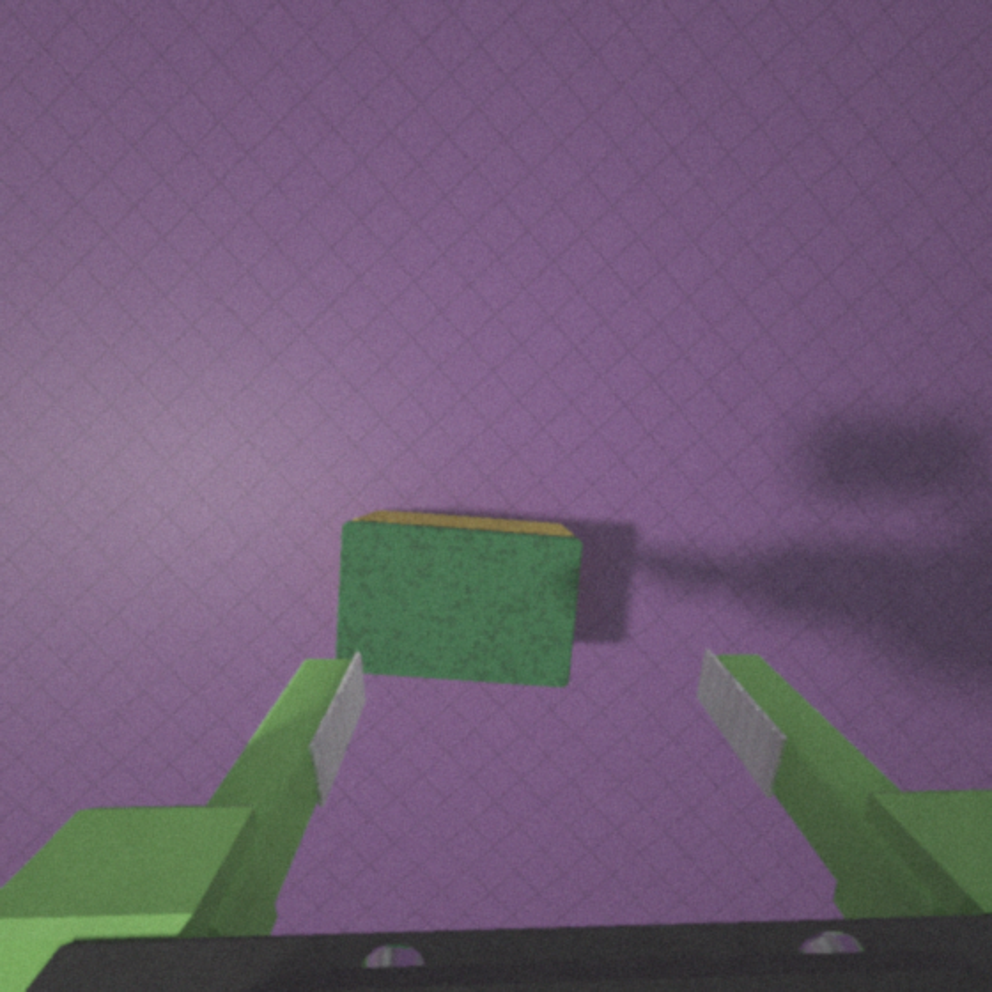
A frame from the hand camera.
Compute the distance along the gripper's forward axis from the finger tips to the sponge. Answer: 6 cm
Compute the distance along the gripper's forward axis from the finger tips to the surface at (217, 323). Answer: 13 cm
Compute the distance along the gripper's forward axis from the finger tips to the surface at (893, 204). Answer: 13 cm
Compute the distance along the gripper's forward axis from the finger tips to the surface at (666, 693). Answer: 9 cm
